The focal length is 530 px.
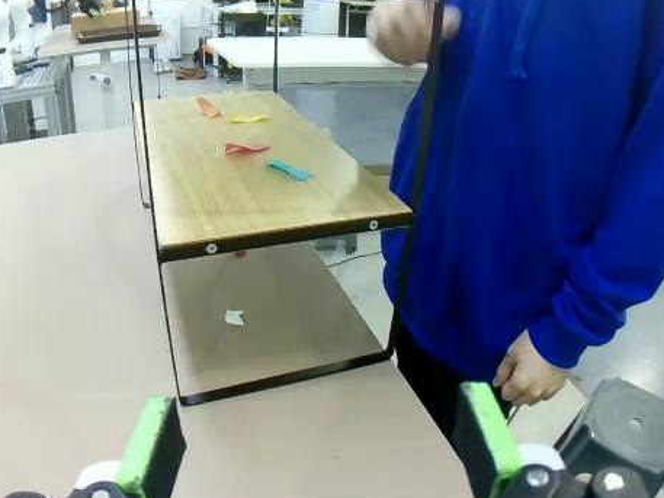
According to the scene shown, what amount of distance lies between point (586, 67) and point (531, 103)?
6.3 centimetres

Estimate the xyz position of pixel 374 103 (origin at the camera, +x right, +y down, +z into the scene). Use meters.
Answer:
(0.279, -0.937, 3.284)

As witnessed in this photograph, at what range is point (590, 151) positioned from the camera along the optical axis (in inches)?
16.51

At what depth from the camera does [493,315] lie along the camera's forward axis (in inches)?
21.63

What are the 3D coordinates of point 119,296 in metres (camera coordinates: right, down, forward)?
(-0.239, 0.054, 0.555)

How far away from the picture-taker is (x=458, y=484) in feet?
1.247

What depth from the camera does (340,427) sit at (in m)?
0.425

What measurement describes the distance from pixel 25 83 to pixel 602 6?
2.332 meters

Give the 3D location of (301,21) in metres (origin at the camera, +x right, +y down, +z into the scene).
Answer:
(-0.324, -2.627, 5.625)

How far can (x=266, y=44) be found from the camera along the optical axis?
2.113m

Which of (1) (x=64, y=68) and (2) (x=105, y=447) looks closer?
(2) (x=105, y=447)

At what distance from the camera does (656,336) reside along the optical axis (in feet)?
6.056

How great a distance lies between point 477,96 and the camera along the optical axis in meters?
0.475

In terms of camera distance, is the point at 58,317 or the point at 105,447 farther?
the point at 58,317

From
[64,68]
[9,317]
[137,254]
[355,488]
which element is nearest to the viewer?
[355,488]

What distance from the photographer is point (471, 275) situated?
55.0 cm

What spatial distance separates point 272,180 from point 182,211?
0.092 meters

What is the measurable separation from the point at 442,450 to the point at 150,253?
16.82 inches

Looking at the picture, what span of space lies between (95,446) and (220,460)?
107 millimetres

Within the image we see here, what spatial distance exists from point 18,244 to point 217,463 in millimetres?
455

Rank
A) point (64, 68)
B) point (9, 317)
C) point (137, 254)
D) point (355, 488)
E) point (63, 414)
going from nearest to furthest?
1. point (355, 488)
2. point (63, 414)
3. point (9, 317)
4. point (137, 254)
5. point (64, 68)

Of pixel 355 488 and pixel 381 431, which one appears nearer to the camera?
pixel 355 488

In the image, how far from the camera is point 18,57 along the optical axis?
7.907 ft
